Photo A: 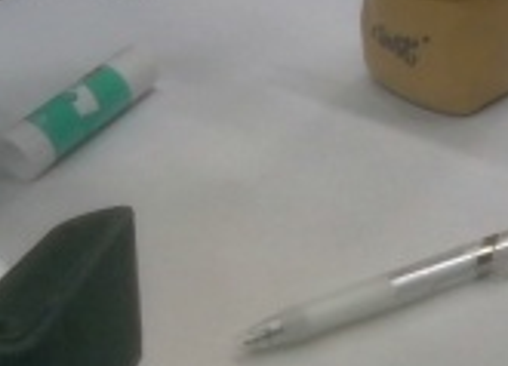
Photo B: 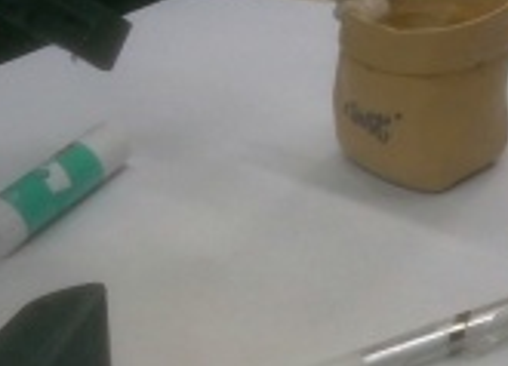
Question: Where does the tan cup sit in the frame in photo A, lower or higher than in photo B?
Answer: higher

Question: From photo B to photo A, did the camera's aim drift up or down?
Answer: down

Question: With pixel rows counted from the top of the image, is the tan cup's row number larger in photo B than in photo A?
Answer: yes

